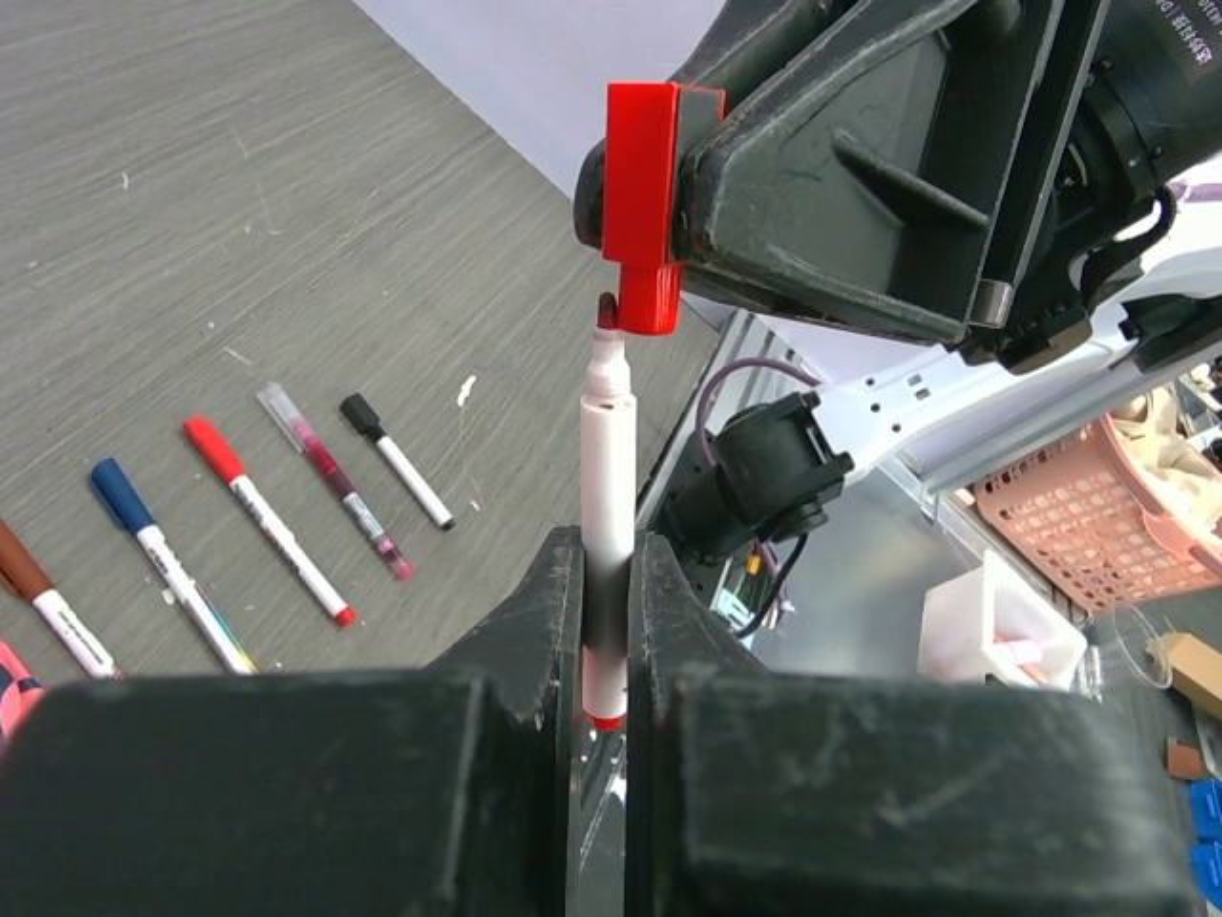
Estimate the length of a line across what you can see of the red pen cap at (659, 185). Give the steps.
True size: about 3.3 cm
Opposite edges: (649, 335), (667, 82)
Size in the image = sqrt((667 - 649)^2 + (335 - 82)^2) = 254 px
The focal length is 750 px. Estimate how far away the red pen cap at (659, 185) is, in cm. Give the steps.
Depth = focal length * true size / size in the image = 750 * 3.3 / 254 = 9.7 cm
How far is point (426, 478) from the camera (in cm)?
48.5
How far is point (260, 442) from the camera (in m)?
0.43
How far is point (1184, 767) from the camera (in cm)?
248.9
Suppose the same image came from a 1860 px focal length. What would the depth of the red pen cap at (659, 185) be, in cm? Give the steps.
Depth = focal length * true size / size in the image = 1860 * 3.3 / 254 = 24.2 cm
